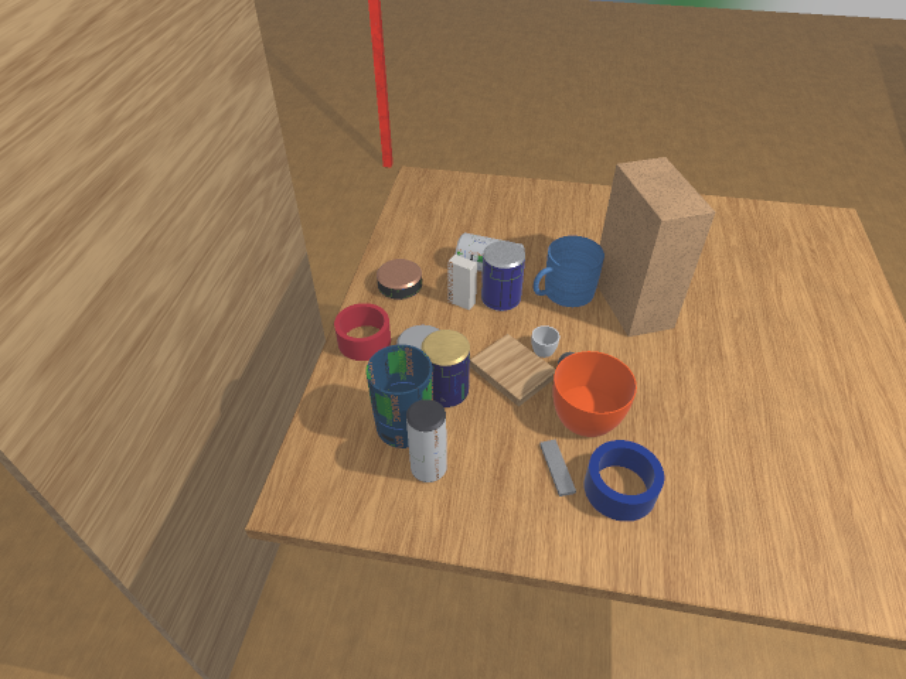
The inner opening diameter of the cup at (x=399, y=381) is 8.7 centimetres.
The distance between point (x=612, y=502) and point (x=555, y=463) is 10.9 centimetres.
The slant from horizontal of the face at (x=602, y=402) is 1 deg.
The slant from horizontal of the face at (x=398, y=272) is 0 deg.
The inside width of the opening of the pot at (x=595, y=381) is 11.8 centimetres.
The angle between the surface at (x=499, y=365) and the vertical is 90 deg.
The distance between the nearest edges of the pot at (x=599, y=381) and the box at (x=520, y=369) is 2.6 centimetres.
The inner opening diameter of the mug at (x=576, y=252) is 9.3 centimetres.
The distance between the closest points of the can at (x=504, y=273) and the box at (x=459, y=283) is 1.2 centimetres.
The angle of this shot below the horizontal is 46 deg.
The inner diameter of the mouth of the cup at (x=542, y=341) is 4.3 centimetres.
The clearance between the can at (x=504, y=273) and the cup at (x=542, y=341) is 8.7 centimetres.
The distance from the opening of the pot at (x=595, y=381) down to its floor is 7.1 centimetres.
